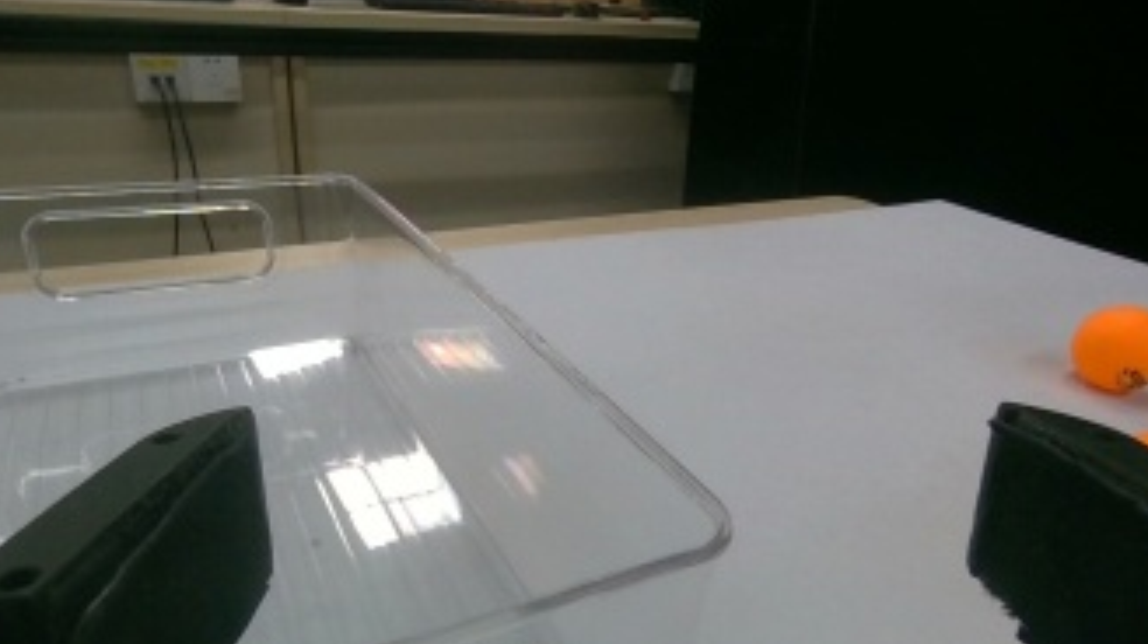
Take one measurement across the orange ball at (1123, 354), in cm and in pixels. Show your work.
Real span ~ 3.9 cm
Endpoints: (1123, 306), (1123, 390)
Apparent span = 390 - 306 = 84 px
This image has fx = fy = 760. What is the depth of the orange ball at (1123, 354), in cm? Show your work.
Distance from the camera = focal length * real span / apparent span = 760 * 3.9 / 84 = 35.3 cm
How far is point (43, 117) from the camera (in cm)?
125.0
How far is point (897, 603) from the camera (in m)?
0.22
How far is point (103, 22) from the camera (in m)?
1.21
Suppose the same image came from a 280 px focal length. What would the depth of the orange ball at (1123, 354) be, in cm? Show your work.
Distance from the camera = focal length * real span / apparent span = 280 * 3.9 / 84 = 13.0 cm
